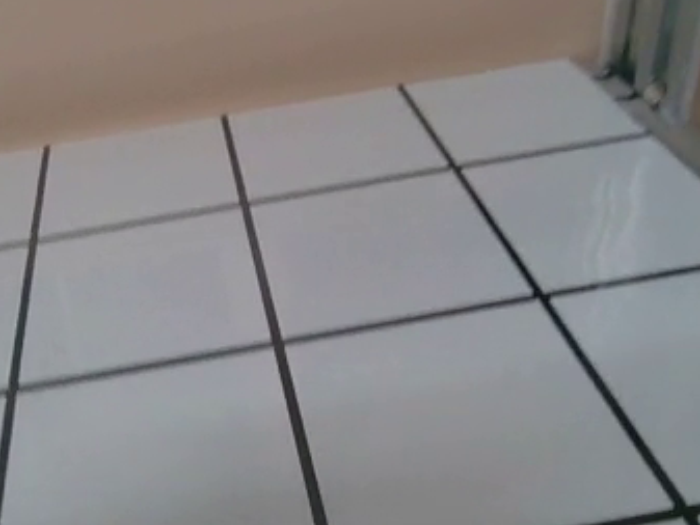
Check whether the distance from the camera to the point at <171, 216> is below 30 centimeters. Write 1 for yes and 0 for no. -> 0
What's the spatial distance between the point at <171, 216> and the point at <395, 241>? (in cm) -> approx. 10.5 centimeters
The point at <104, 173> is how far from the camera? (in cm) -> approx. 41.3 centimeters
